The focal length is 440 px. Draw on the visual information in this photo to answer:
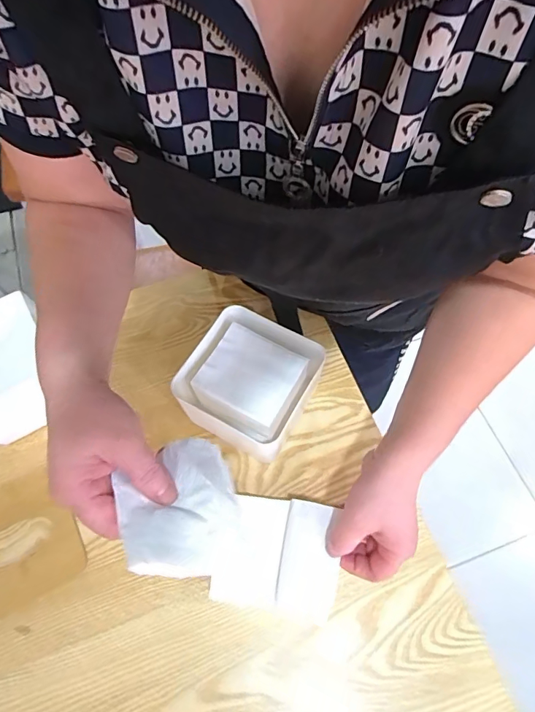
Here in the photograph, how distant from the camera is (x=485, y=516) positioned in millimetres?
1281

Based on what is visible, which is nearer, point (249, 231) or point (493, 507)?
point (249, 231)

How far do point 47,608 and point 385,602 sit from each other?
1.103ft

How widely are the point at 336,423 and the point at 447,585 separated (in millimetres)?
198

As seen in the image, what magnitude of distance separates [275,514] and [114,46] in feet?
1.320

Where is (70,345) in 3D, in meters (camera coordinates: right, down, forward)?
(-0.140, -0.008, 0.315)

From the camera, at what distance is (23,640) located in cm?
42.7

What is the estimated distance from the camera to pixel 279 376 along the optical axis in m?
0.475

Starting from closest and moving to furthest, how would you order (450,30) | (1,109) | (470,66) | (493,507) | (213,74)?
1. (450,30)
2. (470,66)
3. (213,74)
4. (1,109)
5. (493,507)

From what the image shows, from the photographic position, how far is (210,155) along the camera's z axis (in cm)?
25.3

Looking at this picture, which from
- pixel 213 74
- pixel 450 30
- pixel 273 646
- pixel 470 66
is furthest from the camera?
pixel 273 646

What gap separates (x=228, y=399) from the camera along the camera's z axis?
1.525ft

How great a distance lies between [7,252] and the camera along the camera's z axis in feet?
5.543

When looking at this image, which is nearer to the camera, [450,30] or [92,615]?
[450,30]

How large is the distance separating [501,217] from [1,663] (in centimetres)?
55.1

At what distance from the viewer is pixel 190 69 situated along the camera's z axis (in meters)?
0.214

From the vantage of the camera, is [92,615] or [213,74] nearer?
[213,74]

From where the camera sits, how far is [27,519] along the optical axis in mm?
481

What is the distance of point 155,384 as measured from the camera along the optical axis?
0.546m

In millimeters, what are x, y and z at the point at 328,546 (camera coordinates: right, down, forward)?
(55, 171, 398)

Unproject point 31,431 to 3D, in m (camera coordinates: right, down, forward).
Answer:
(-0.272, 0.087, 0.511)

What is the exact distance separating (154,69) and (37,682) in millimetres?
512

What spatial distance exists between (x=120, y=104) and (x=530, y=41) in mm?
187
